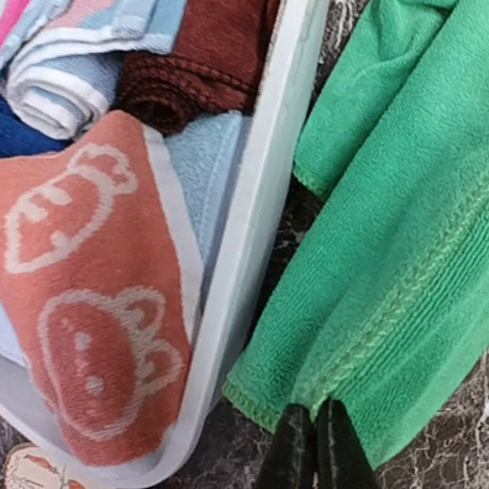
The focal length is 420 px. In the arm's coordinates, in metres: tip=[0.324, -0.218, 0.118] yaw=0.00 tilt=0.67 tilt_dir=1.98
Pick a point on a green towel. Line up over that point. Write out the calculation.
Green towel: pixel (455, 140)
Going straight down, the gripper lands at: (381, 345)
Error right in the picture ≈ 0.038 m
Error up in the picture ≈ 0.084 m
Picture right, in the arm's axes = (cos(yaw), sin(yaw)) = (cos(0.00), sin(0.00)) = (1.000, 0.000)
Picture up, in the arm's axes = (-sin(yaw), cos(yaw)) = (0.000, 1.000)
Move = error right · picture right + error up · picture up = 0.038 · (1.000, 0.000) + 0.084 · (0.000, 1.000) = (0.038, 0.084) m
Target = tip + move = (0.324, -0.218) + (0.038, 0.084) = (0.362, -0.134) m
Length of the move = √(0.038² + 0.084²) = 0.092 m
Already lined up (within 0.02 m)? 0.092 ≥ 0.02, so no
